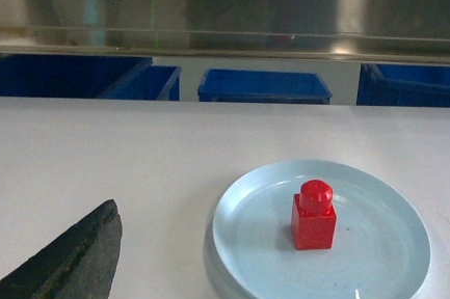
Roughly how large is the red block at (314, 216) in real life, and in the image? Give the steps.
Real span ~ 5.9 cm
Endpoints: (314, 180), (314, 249)
Span in the image = 249 - 180 = 69 px
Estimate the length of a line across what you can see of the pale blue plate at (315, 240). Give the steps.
Real span ~ 17.6 cm
Endpoints: (217, 205), (423, 280)
Span in the image = sqrt((423 - 217)**2 + (280 - 205)**2) = 219 px
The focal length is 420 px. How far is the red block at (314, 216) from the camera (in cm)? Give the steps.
Distance from the camera = focal length * real span / span in the image = 420 * 5.9 / 69 = 35.9 cm
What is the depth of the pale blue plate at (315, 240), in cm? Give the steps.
Distance from the camera = focal length * real span / span in the image = 420 * 17.6 / 219 = 33.8 cm
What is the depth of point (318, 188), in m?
0.342
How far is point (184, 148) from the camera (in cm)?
48.2
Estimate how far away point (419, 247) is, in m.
0.347
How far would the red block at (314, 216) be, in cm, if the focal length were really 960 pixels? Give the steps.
Distance from the camera = focal length * real span / span in the image = 960 * 5.9 / 69 = 82.1 cm
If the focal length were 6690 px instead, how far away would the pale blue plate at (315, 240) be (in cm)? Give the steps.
Distance from the camera = focal length * real span / span in the image = 6690 * 17.6 / 219 = 537.6 cm
